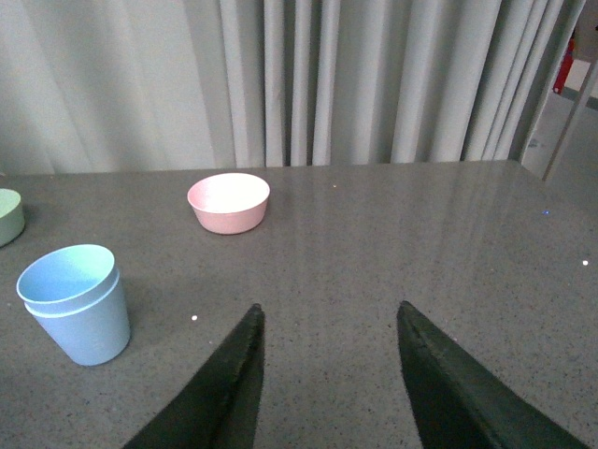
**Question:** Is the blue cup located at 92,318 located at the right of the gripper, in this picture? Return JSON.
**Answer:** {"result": false}

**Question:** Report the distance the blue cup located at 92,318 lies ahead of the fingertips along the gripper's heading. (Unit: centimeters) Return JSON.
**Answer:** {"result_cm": 15.9}

